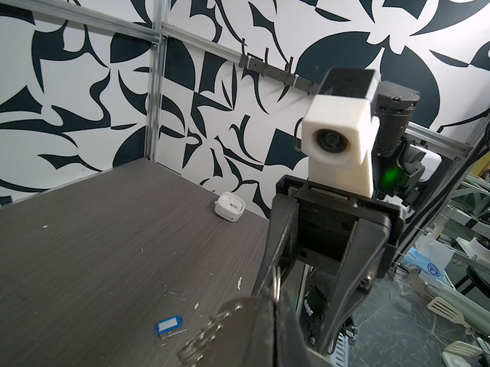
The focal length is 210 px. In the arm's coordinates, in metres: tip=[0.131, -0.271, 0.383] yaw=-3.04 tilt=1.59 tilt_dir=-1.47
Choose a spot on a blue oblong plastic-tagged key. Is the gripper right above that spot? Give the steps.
Blue oblong plastic-tagged key: at (169, 324)
Spot straight below the gripper: (272, 306)
Gap right in the image ≈ -0.090 m
Gap up in the image ≈ 0.196 m (measured parallel to the ground, though from here the point appears below the landing spot)
Image right, in the arm's axes = (cos(yaw), sin(yaw)) = (cos(-3.04), sin(-3.04)) = (-0.995, -0.101)
Image up, in the arm's axes = (-sin(yaw), cos(yaw)) = (0.101, -0.995)
Move = gap right × image right + gap up × image up = -0.090 × (-0.995, -0.101) + 0.196 × (0.101, -0.995) = (0.109, -0.186) m
Goal = tip + move = (0.131, -0.271) + (0.109, -0.186) = (0.240, -0.457) m
Distance to move = √(0.109² + (-0.186)²) = 0.216 m
Lined up (within 0.02 m)? 0.216 ≥ 0.02, so no
